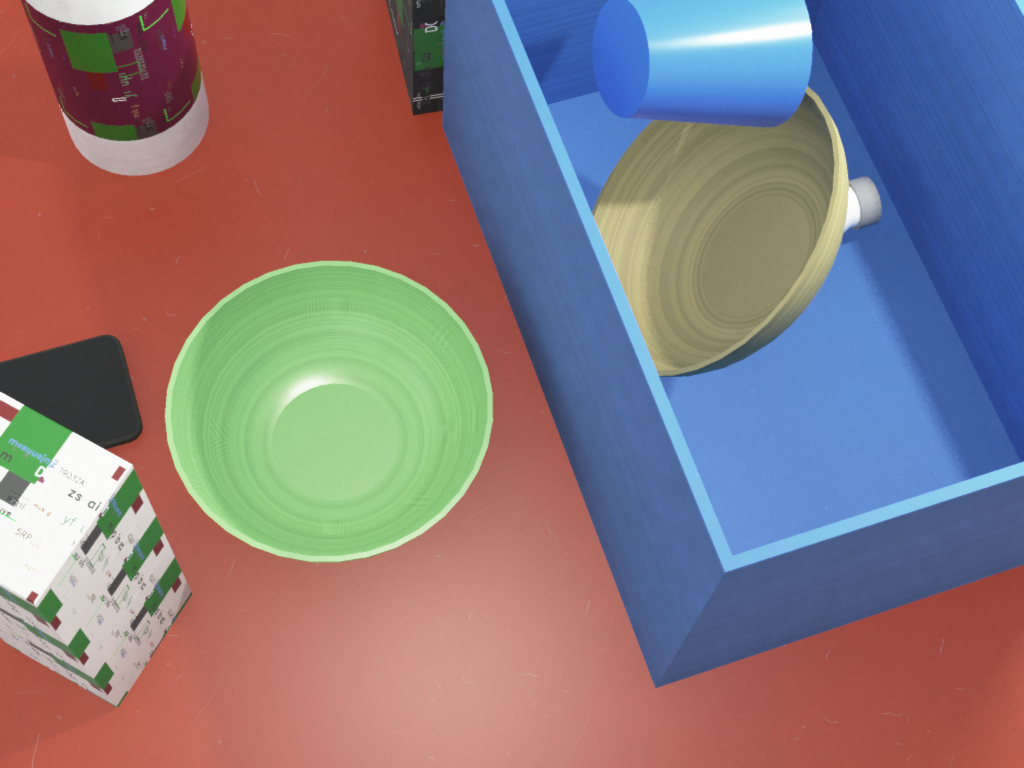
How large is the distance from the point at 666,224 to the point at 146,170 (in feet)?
1.068

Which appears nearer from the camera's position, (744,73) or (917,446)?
(744,73)

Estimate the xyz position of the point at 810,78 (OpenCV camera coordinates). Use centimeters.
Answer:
(19.5, -20.0, 104.7)

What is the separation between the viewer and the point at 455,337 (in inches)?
35.89

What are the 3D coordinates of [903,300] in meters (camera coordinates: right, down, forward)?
(0.241, -0.051, 0.985)

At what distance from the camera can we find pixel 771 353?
3.170 ft

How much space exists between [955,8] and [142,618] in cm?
54.2

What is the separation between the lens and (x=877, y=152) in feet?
3.326

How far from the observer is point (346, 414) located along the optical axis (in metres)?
0.935

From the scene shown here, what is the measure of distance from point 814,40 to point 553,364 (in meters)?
0.320

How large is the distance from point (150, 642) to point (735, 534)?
33.2 centimetres

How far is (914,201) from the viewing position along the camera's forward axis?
0.984m

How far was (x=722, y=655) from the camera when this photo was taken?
0.861 meters

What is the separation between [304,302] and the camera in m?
0.930

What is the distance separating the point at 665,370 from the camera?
0.826 m

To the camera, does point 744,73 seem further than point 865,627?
No

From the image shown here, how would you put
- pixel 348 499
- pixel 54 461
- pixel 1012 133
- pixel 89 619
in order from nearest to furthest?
1. pixel 54 461
2. pixel 89 619
3. pixel 1012 133
4. pixel 348 499
